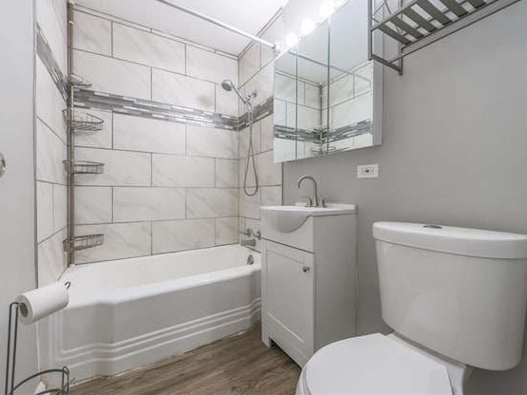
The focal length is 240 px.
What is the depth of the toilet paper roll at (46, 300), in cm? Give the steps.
Endpoints: (18, 312), (68, 293)
Actual size ≈ 18.0 cm
Size in the image = √((68 - 18)² + (312 - 293)²) = 53 px
Depth = focal length · actual size / size in the image = 240 · 18.0 / 53 = 81.5 cm
